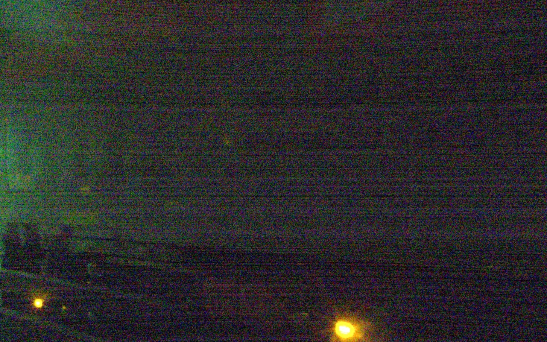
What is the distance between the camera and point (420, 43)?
1.47 m

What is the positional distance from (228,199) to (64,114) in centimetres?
171

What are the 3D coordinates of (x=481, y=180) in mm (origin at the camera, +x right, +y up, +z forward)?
(779, -35, 1411)

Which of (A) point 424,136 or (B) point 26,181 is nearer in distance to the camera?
(A) point 424,136

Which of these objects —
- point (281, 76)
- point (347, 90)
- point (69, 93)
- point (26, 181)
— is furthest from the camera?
point (26, 181)

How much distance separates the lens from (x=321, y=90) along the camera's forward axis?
195 cm

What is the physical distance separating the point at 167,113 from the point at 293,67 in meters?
0.92

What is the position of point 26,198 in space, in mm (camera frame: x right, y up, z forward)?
(-2125, -226, 3106)

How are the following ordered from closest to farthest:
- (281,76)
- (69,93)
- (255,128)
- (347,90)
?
(347,90)
(281,76)
(255,128)
(69,93)

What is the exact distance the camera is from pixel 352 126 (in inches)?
64.9

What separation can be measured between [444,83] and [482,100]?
0.50 ft

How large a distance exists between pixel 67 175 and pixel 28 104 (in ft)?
2.69

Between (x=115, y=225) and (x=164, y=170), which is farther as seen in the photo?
(x=115, y=225)

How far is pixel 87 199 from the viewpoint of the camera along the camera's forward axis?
8.82ft

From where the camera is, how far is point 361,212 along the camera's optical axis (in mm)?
1588

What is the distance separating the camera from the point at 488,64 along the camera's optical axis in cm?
142

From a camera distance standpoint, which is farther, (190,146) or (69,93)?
(69,93)

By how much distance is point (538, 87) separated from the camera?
138 cm

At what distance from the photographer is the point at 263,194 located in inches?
74.6

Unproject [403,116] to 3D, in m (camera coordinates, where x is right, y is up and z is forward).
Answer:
(0.57, 0.23, 1.66)

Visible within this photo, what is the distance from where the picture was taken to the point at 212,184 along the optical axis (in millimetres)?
2127

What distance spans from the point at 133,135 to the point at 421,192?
72.6 inches

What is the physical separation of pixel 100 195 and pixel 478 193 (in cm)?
235
